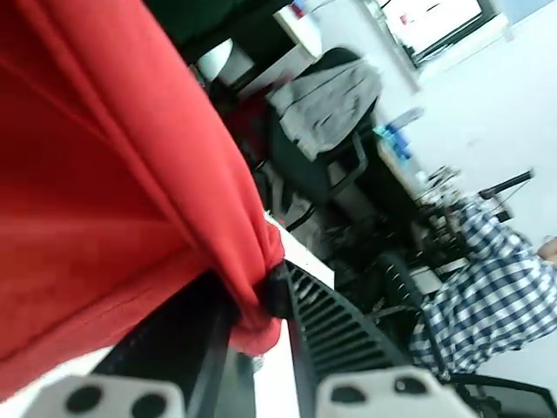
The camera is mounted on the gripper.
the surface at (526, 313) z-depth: 1.56 meters
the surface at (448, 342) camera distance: 1.67 meters
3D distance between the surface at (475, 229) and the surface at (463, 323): 0.41 meters
